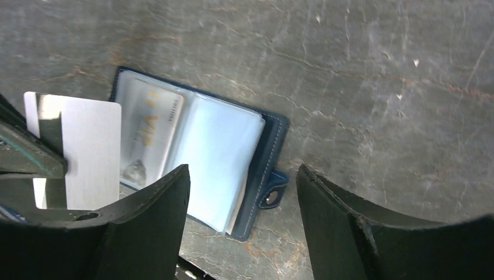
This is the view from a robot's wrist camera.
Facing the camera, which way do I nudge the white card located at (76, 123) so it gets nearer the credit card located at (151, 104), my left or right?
left
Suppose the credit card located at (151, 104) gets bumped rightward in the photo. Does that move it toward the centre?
yes
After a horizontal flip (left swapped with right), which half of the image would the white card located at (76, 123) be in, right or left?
right
